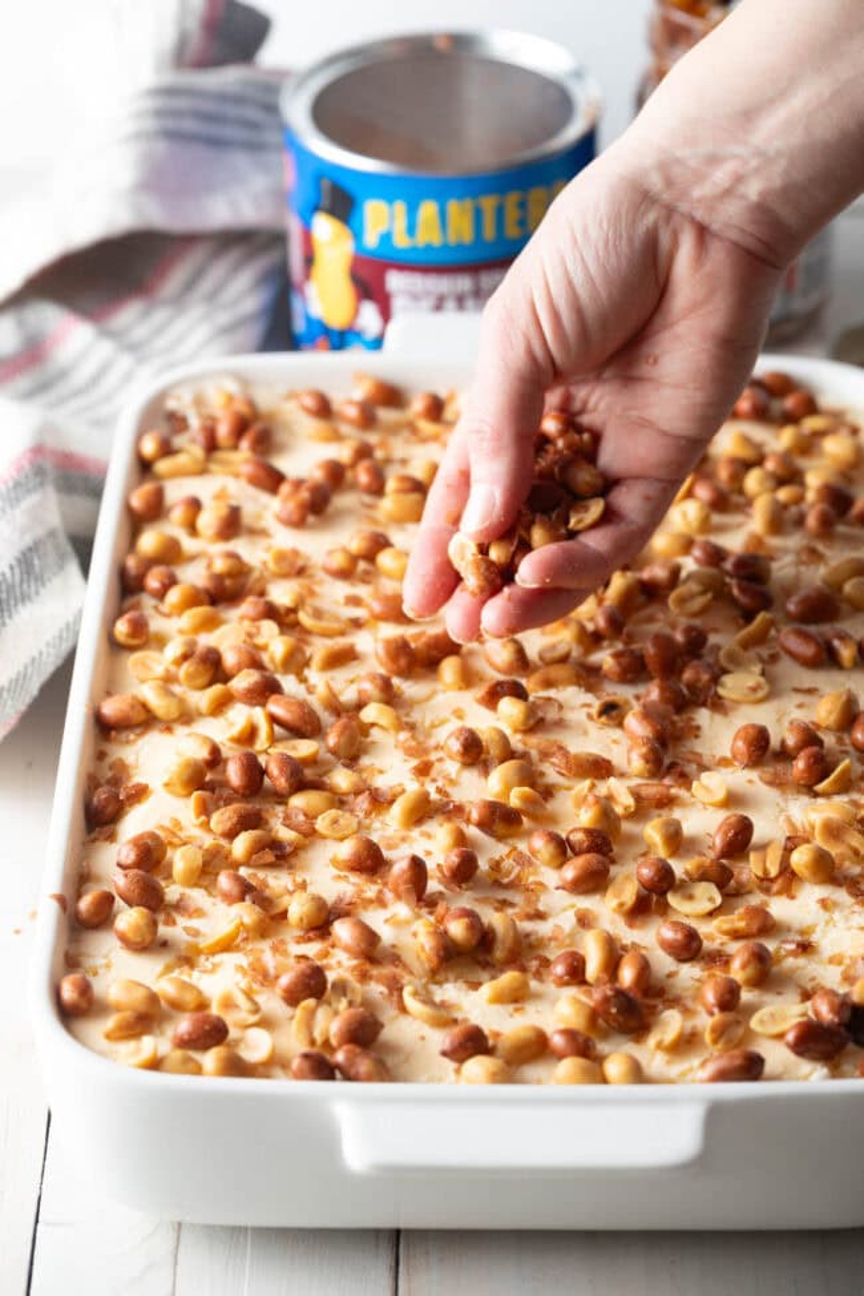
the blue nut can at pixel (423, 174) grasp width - 0.090 m
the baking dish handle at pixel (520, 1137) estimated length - 0.083 m
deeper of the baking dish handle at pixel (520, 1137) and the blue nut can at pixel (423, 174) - the blue nut can
